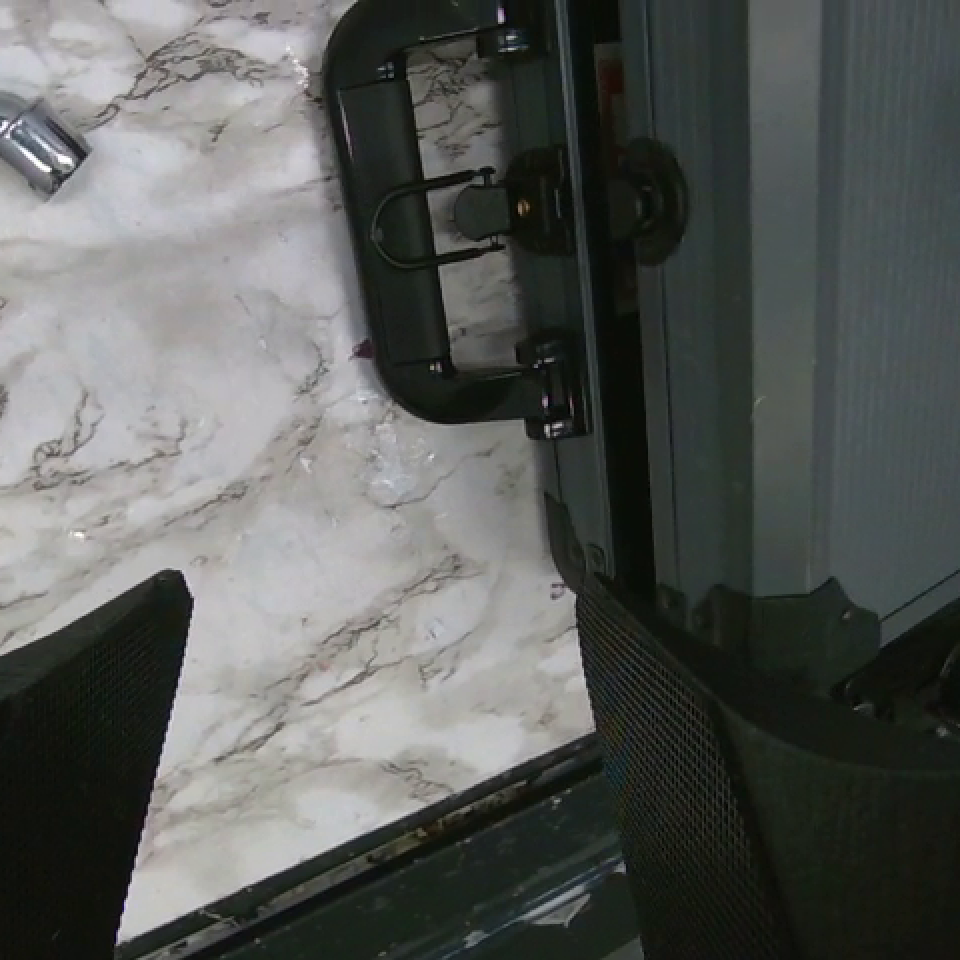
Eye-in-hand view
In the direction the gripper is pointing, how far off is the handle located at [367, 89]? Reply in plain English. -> In the gripper's forward direction, the gap from the tips to the handle located at [367, 89] measures 0.165 meters.
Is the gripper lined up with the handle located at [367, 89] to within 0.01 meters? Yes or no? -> no
